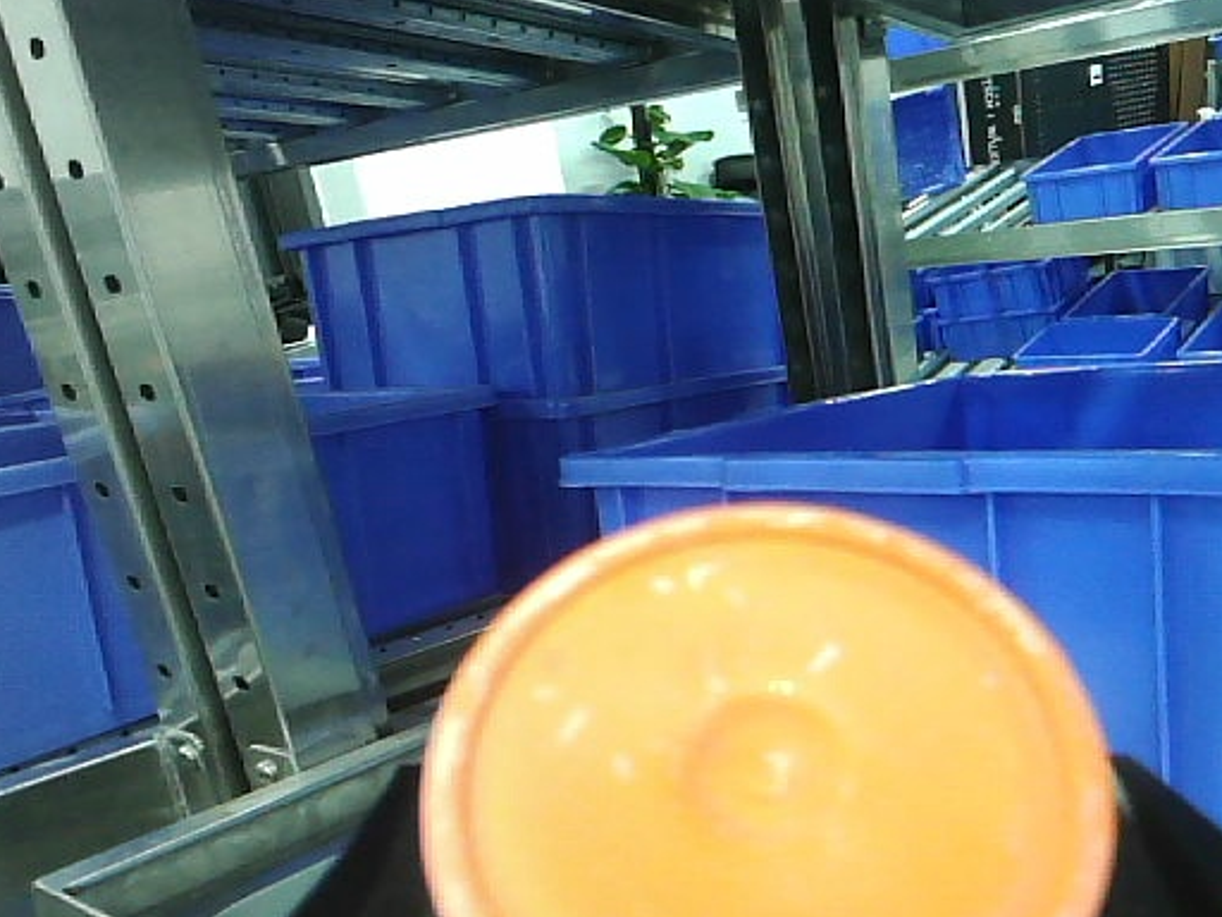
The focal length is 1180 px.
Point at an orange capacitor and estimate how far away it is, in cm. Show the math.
Position in the image: (772, 798)
Edges: (421, 816), (1118, 816)
Size in the image = 1118 - 421 = 697 px
True size: about 5.0 cm
Distance from the camera = focal length * true size / size in the image = 1180 * 5.0 / 697 = 8.5 cm
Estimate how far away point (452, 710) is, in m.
0.091
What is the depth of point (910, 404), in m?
0.887
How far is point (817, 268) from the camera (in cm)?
100.5
